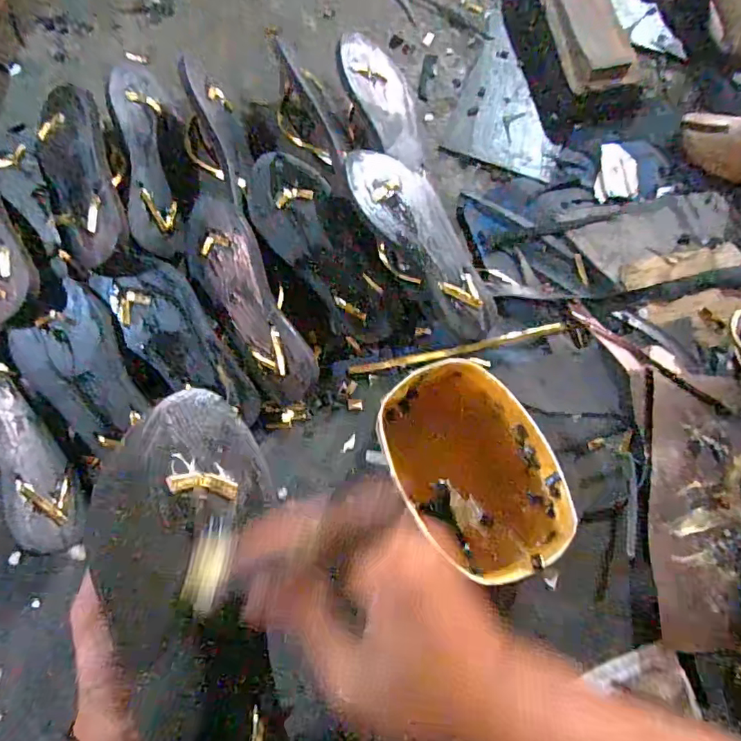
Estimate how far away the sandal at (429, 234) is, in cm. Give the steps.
Opposite edges: (364, 150), (485, 337)
Actual size ≈ 24.5 cm
Size in pixels = √((485 - 364)² + (337 - 150)²) = 223 px
Focal length ≈ 510 px
Distance from the camera = focal length × actual size / size in pixels = 510 × 24.5 / 223 = 56.0 cm
